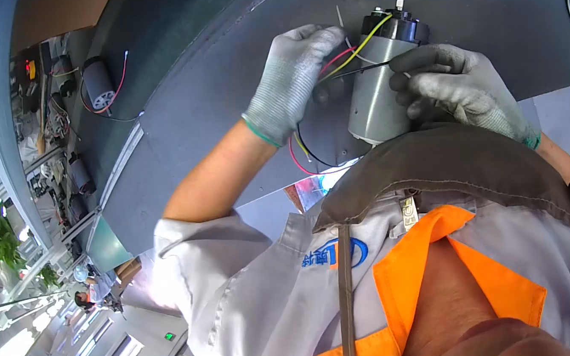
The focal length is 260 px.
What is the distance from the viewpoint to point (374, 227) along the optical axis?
0.562ft

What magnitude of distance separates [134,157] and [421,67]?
0.83 m

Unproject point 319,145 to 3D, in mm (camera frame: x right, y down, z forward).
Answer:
(54, -52, 417)

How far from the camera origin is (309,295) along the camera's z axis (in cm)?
17.1

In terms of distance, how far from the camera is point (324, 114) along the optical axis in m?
0.39

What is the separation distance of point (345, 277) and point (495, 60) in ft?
1.10

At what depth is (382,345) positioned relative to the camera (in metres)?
0.12

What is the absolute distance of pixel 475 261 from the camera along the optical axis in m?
0.12

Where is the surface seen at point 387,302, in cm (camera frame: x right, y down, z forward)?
(5.8, 7.3, 13.1)

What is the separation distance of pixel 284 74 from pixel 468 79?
0.548ft

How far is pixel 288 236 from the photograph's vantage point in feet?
0.79

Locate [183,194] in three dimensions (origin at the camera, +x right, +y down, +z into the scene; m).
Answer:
(-0.114, 0.016, 0.277)

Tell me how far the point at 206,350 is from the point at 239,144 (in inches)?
7.40

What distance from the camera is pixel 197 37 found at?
17.27 inches

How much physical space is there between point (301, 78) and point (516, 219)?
0.21 metres

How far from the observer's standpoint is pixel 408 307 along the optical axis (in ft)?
0.40

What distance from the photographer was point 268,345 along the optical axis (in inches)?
5.93
